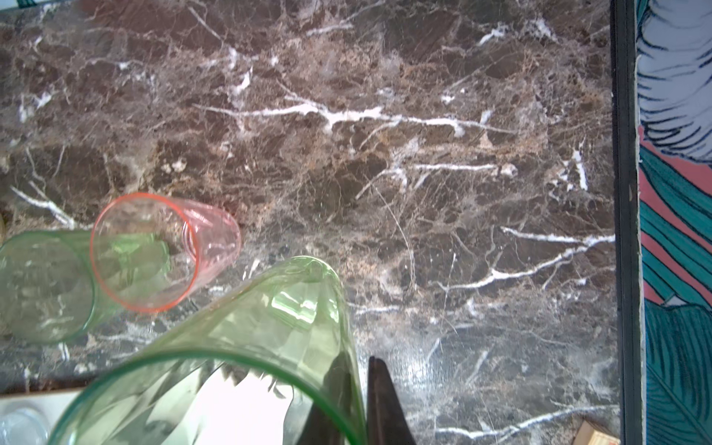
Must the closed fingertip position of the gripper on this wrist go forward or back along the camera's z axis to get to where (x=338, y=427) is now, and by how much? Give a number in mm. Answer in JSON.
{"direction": "back", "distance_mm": 29}

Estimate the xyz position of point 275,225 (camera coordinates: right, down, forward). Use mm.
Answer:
(-84, -5, 272)

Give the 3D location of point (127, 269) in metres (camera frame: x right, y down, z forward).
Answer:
(-0.184, 0.030, 0.203)

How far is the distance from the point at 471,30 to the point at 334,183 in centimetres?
19.6

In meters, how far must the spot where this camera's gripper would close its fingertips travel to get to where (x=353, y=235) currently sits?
0.181

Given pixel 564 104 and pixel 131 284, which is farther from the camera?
pixel 564 104

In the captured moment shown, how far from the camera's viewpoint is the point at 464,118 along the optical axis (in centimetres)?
25.5

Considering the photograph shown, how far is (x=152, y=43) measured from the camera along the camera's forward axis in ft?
0.852

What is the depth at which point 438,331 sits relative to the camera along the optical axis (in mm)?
275

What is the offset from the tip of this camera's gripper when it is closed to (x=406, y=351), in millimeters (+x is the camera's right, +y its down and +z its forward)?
(61, 75, 184)

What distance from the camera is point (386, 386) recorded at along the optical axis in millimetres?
76

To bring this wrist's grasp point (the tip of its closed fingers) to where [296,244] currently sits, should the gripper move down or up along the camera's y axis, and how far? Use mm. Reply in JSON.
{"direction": "up", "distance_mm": 36}

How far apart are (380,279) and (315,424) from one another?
0.213m

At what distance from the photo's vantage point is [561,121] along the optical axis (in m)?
0.251

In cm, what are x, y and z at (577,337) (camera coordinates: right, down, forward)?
(24.3, 10.8, 27.0)

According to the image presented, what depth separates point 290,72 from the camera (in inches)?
10.13

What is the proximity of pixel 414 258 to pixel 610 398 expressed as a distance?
26.0 cm

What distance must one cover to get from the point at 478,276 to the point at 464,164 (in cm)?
11.3

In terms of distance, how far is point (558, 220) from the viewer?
260mm

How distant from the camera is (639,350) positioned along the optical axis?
29.1cm

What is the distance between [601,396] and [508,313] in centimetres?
13.6

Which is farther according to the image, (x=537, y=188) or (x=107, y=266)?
(x=537, y=188)

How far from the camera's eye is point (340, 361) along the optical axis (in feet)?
0.346

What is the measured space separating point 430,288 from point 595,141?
8.50 inches
